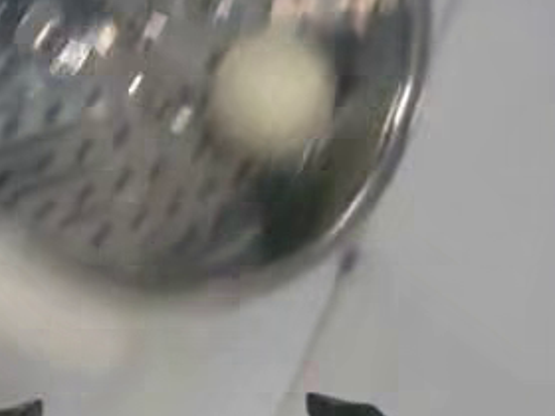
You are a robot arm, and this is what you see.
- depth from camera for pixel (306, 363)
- Around 594 millimeters
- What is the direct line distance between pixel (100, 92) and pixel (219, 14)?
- Around 83 millimeters
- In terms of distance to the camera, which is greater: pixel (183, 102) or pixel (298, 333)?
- Pixel (298, 333)
